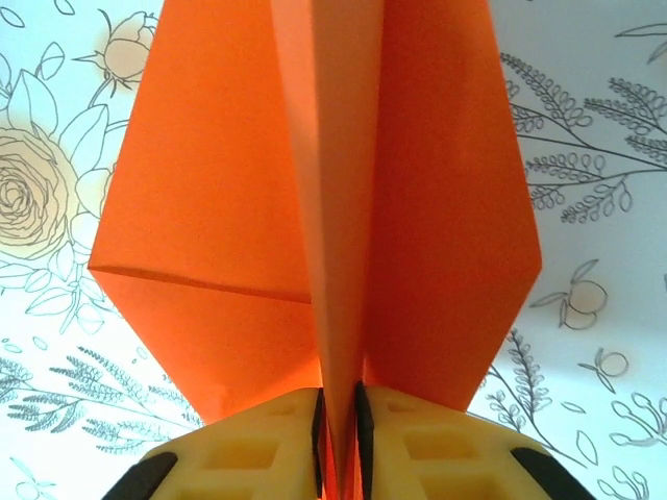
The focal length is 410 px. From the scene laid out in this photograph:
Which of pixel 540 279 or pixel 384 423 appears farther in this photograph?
pixel 540 279

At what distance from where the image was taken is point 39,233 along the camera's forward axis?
4.70 inches

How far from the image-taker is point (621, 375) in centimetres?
10.7

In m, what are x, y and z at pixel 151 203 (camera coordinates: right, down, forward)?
(-0.037, -0.009, 0.082)

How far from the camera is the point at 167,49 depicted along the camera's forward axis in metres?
0.080

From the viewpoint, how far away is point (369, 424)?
0.236 ft

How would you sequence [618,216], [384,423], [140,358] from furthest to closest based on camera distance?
1. [140,358]
2. [618,216]
3. [384,423]

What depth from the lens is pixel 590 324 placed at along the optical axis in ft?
0.346

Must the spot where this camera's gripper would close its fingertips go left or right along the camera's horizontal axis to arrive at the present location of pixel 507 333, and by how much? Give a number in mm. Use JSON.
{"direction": "right", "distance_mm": 37}

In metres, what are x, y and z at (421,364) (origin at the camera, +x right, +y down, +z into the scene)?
(0.019, 0.026, 0.091)

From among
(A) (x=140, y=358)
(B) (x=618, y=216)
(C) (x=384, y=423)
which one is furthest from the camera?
(A) (x=140, y=358)

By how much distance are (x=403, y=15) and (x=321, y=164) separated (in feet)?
0.144

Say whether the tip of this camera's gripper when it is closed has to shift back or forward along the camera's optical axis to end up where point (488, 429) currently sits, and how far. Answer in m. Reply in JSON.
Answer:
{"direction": "back", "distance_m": 0.025}

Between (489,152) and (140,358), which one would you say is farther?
(140,358)

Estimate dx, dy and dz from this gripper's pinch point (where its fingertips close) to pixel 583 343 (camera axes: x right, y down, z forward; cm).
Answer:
(6.4, -1.1, 1.3)

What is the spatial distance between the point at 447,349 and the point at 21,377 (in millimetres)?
135

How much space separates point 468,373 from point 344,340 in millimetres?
36

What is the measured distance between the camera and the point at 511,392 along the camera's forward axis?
0.112m

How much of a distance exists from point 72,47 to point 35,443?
0.415ft

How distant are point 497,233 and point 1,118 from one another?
0.445 ft

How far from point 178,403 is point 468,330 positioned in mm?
91

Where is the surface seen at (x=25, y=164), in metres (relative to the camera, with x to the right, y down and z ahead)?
(-0.089, -0.025, 0.115)

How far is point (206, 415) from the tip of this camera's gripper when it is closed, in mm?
33

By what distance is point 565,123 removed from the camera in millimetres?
96

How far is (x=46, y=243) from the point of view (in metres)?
0.120

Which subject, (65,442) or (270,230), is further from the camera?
(65,442)

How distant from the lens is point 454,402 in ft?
0.313
